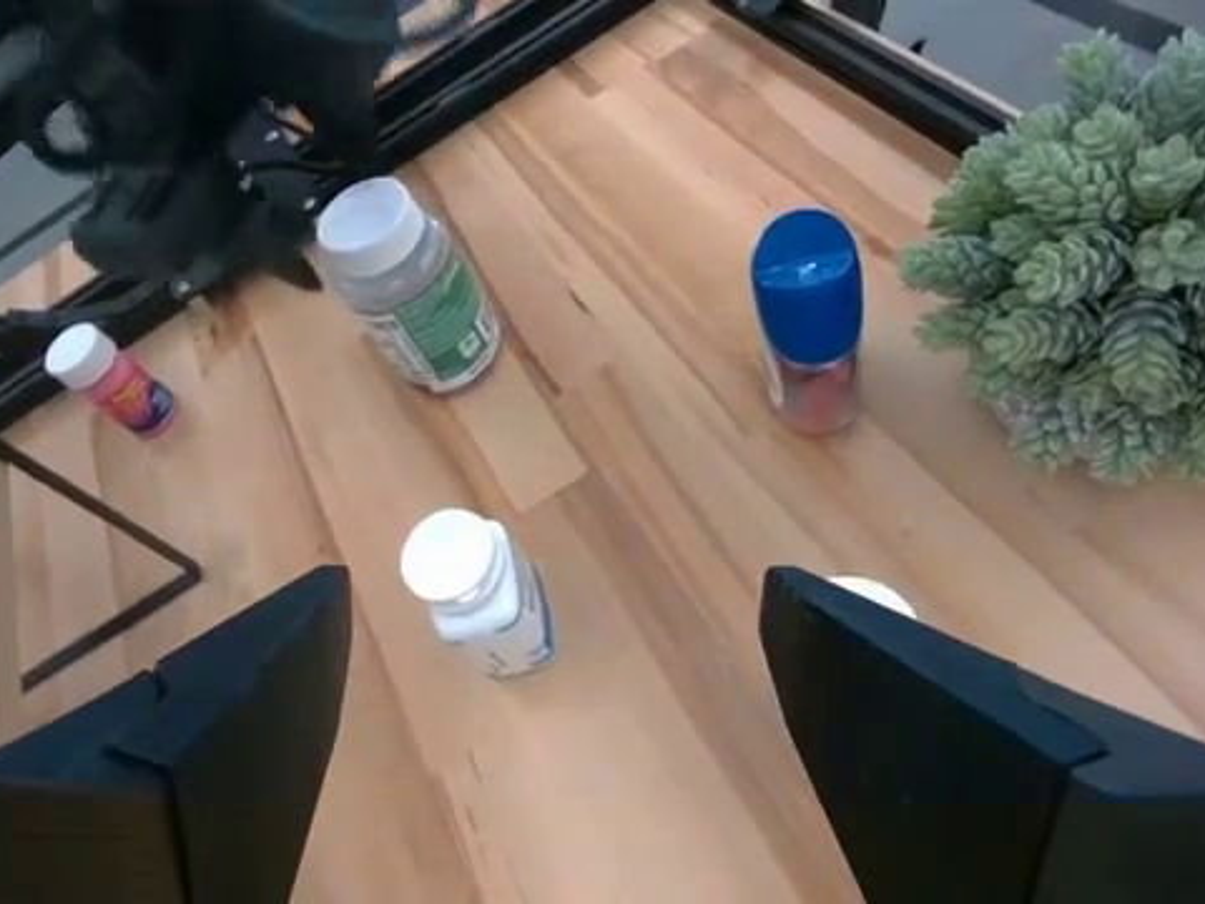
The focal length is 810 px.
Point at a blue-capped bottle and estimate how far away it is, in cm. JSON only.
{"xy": [804, 259], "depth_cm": 31.2}
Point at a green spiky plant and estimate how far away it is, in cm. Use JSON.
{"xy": [1105, 259], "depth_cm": 24.1}
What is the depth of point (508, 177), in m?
0.545
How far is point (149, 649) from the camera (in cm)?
45.3
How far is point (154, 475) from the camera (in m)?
0.523
